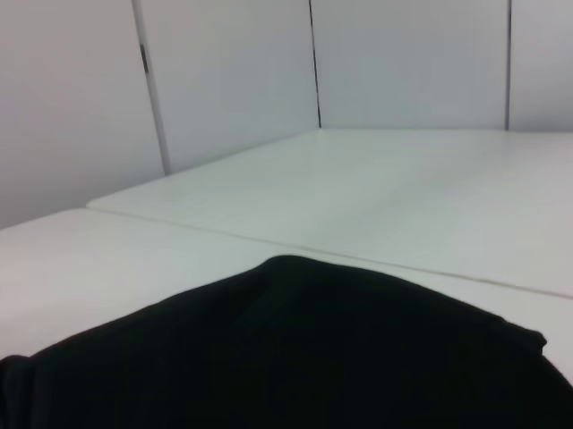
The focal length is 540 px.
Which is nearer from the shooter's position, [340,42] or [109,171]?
[109,171]

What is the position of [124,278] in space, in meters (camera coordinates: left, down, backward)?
(0.152, 0.057, -0.496)

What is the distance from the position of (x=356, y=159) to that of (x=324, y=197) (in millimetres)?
216

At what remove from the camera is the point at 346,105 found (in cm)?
114.1

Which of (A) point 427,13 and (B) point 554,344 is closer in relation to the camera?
(B) point 554,344

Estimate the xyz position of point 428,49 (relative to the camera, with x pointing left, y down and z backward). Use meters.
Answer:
(-0.248, -0.302, -0.989)

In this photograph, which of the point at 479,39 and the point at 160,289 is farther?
the point at 479,39

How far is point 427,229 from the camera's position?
537mm

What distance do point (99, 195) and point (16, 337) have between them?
48.5 centimetres

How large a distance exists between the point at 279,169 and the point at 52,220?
0.34 metres

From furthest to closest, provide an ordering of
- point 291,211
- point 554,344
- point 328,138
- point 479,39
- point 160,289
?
point 328,138, point 479,39, point 291,211, point 160,289, point 554,344

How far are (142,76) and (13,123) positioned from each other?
8.07 inches

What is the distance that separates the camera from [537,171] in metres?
0.70

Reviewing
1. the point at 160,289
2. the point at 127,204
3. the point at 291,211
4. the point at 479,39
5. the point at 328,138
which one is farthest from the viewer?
the point at 328,138

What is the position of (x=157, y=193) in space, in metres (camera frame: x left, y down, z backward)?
(0.200, -0.034, -0.807)

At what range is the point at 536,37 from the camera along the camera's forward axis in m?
0.87

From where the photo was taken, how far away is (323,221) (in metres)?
0.60

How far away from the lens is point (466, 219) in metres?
0.55

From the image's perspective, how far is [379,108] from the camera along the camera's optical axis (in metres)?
1.09

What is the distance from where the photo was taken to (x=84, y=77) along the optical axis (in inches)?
31.73

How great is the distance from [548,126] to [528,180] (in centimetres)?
30.0

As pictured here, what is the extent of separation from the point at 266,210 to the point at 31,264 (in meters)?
0.26

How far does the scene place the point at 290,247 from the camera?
1.731 feet
